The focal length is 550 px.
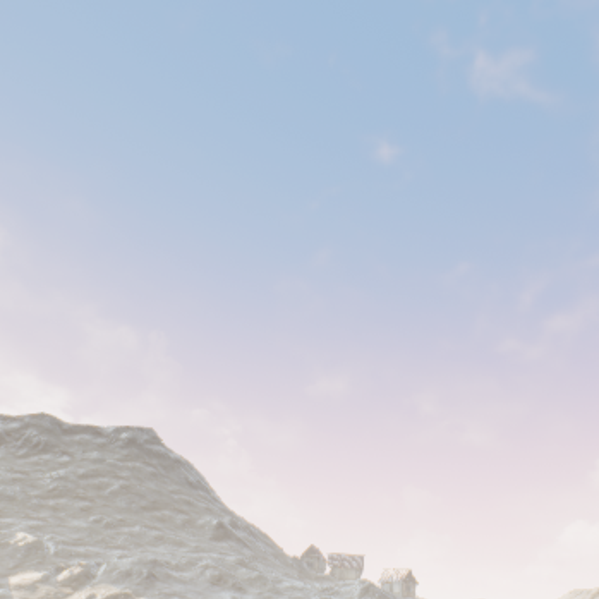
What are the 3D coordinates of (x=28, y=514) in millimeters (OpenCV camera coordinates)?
(-38984, 31551, 77869)

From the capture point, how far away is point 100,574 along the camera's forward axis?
200 feet

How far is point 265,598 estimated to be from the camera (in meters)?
64.7

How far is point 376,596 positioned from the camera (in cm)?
7254

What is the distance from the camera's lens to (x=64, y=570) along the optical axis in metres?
60.3

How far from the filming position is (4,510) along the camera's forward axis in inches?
3022

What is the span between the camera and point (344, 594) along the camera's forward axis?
74222 millimetres

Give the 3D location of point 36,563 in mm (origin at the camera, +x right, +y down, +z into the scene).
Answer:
(-29784, 30531, 60941)

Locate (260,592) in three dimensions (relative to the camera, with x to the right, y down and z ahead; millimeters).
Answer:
(-4923, 37686, 66912)

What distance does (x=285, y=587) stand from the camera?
72.9 meters

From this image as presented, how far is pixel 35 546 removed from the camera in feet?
211

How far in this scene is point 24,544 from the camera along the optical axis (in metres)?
63.9
